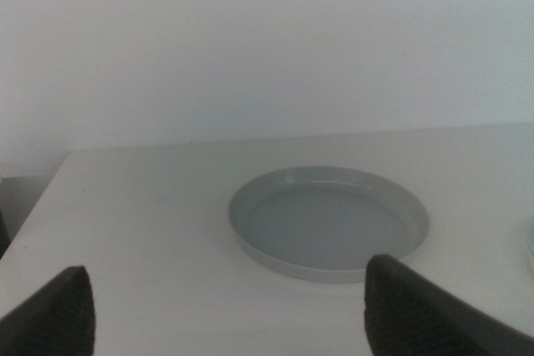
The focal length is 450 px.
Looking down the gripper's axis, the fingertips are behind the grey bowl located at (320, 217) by 30.5cm.
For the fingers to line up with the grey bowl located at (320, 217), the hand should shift 10.0cm right.
